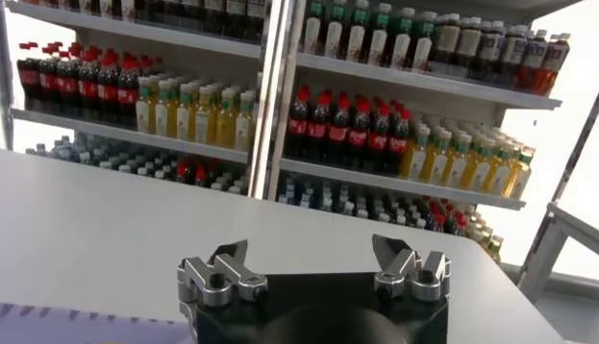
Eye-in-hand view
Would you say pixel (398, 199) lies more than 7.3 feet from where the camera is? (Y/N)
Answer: N
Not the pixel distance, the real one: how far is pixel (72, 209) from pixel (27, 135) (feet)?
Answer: 6.4 feet
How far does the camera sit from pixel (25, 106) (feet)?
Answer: 3.8 feet
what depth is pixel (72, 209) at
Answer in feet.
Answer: 1.5 feet
